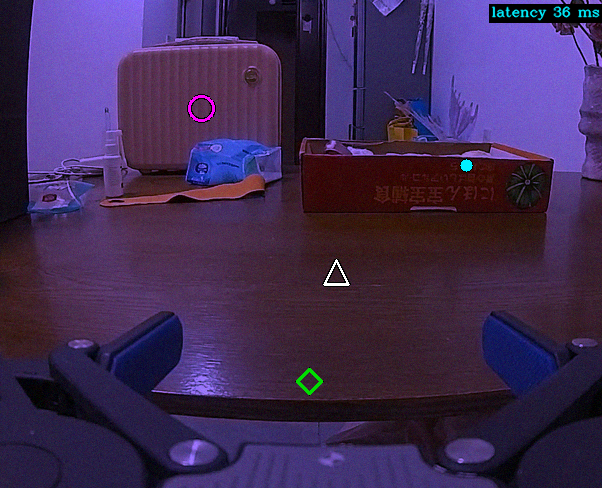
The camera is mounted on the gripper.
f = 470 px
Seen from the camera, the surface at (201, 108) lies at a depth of 80.6 cm.
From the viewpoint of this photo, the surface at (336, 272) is 38.1 cm away.
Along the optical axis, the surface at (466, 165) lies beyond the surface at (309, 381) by 31.3 cm.
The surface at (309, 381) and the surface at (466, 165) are 40.5 cm apart.
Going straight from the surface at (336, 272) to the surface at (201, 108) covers 54.2 cm.
